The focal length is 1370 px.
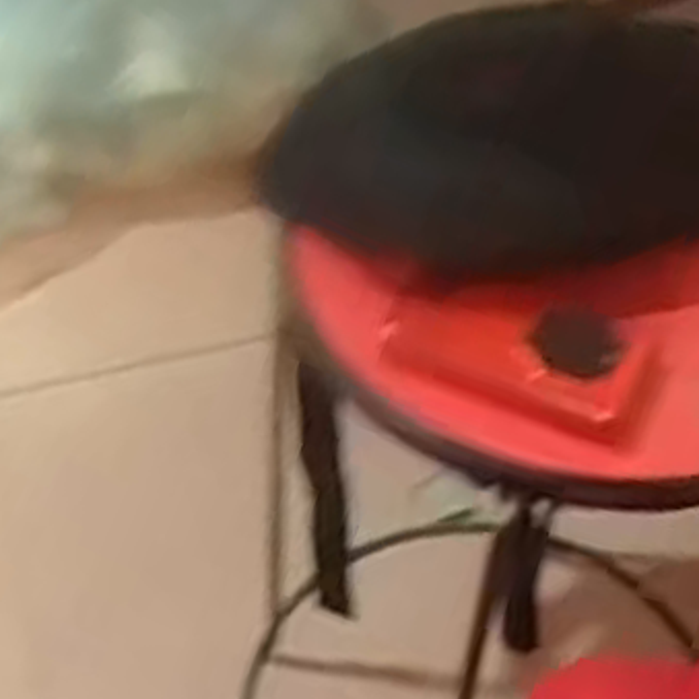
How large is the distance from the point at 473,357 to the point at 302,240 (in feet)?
0.340

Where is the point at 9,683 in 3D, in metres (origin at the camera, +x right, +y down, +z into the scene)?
(-0.266, 0.261, 1.070)

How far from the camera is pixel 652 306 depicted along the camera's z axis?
0.611m

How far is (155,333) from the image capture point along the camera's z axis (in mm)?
1264

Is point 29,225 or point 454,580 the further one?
point 29,225

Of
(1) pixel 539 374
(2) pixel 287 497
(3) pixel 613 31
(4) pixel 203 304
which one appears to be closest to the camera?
(1) pixel 539 374

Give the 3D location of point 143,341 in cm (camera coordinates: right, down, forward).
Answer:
(-18.8, -0.7, 126.6)

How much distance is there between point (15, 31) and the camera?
1354 millimetres

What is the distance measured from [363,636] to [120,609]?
23.6cm

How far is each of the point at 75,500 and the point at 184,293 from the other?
223mm

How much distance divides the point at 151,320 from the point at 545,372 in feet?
2.500

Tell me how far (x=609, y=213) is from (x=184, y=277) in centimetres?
65.5

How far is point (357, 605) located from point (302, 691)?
10.2 cm

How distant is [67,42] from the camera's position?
4.416 ft

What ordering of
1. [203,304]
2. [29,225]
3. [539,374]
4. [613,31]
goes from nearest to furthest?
[539,374], [613,31], [203,304], [29,225]

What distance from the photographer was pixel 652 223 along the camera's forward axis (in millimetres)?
710

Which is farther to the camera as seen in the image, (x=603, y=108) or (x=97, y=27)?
(x=97, y=27)

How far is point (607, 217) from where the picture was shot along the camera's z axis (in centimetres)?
69.6

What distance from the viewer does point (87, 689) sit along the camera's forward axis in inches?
42.42

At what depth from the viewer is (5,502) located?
115.9 cm

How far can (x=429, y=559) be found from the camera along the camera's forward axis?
0.990 m

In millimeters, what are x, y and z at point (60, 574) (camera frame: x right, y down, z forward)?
(-237, 185, 1130)
